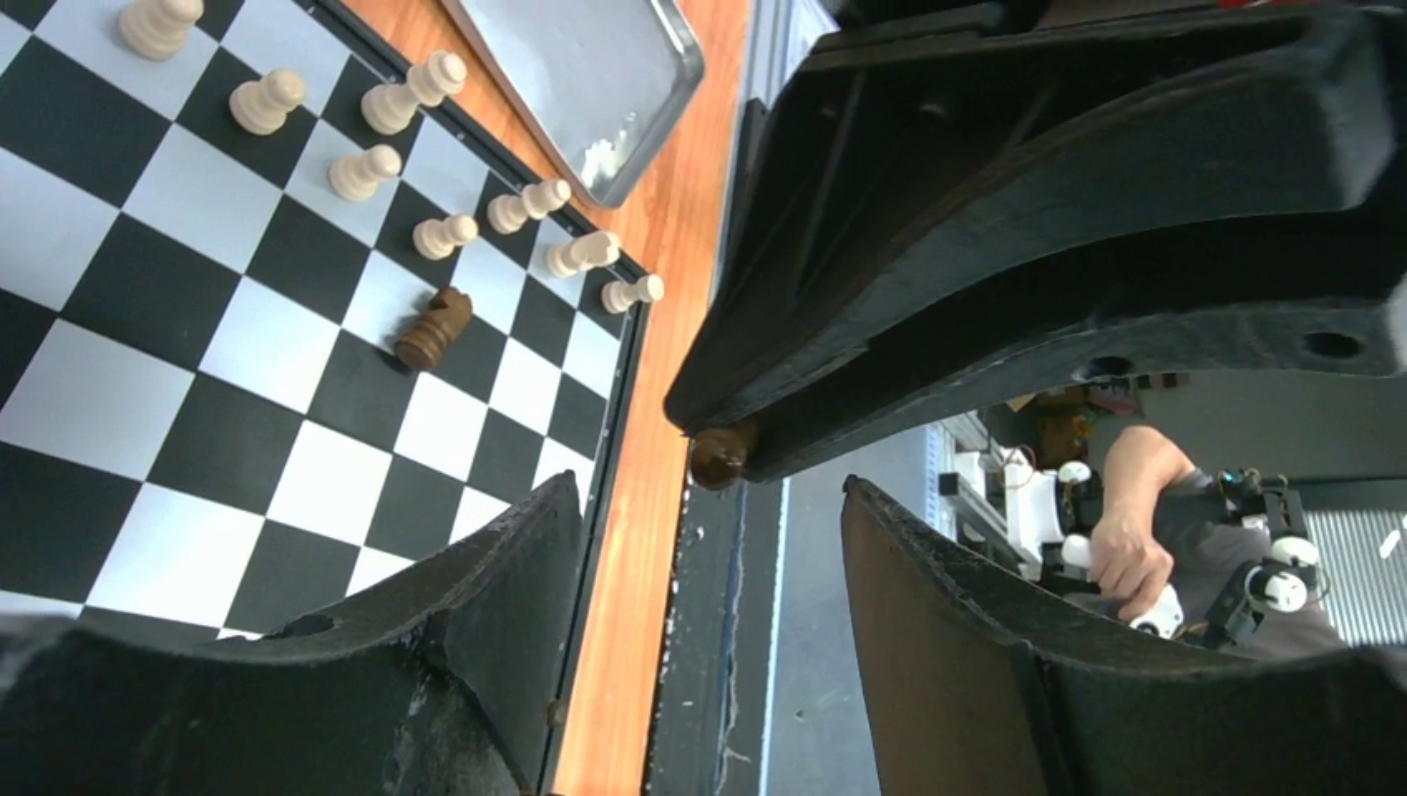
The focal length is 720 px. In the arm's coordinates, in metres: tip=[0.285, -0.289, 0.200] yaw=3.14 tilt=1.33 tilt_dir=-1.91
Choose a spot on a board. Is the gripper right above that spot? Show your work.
Board: at (241, 465)
Where the gripper would land: (316, 529)
Error right in the picture ≈ -0.028 m
Error up in the picture ≈ 0.018 m
Picture right, in the arm's axes = (cos(yaw), sin(yaw)) = (cos(3.14), sin(3.14)) = (-1.000, 0.002)
Picture up, in the arm's axes = (-sin(yaw), cos(yaw)) = (-0.002, -1.000)
Move = error right · picture right + error up · picture up = -0.028 · (-1.000, 0.002) + 0.018 · (-0.002, -1.000) = (0.028, -0.018) m
New position = tip + move = (0.285, -0.289) + (0.028, -0.018) = (0.313, -0.307) m
Length of the move = √(0.028² + (-0.018)²) = 0.033 m
Lined up (within 0.02 m)? 0.033 ≥ 0.02, so no
